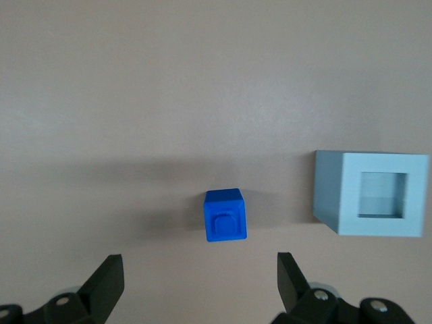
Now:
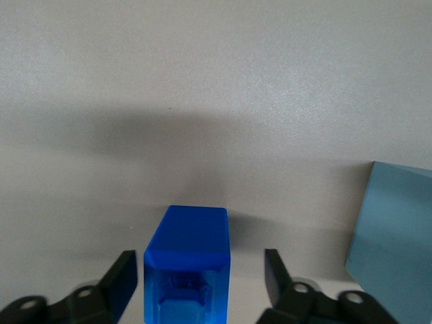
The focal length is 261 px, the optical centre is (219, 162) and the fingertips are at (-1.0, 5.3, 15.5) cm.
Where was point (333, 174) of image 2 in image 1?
[294, 160]
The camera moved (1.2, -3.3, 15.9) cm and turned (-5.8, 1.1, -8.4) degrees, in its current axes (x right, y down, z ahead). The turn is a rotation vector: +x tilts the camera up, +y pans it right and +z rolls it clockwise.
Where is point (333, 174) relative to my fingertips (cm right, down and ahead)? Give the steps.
Same point in image 1: (294, 160)
Lens distortion: small
Corrected for the turn = (294, 160) rotated by (5.8, -1.1, 8.4) degrees = (290, 144)
Disparity in x = 290 - 333 = -43 px
Pixels from centre = 290 - 219 = 71 px
Depth = (focal length * move right - pixels from centre * move ahead) / disparity = (261 * 1.2 - 71 * 15.9) / (-43) = (313.2 - 1128.9) / (-43) = -815.7 / (-43) = 19.0 cm
Right of the camera = (x - centre x) * depth / focal length = (333 - 219) * 19.0 / 261 = 8.3 cm
Down from the camera = (y - centre y) * depth / focal length = (174 - 162) * 19.0 / 261 = 0.9 cm
From the fingertips = (right, down, depth) - fingertips = (8.3, 0.9, 19.0) - (-1.0, 5.3, 15.5) = (9.3, -4.4, 3.5) cm
Is that point where the fingertips would close? no
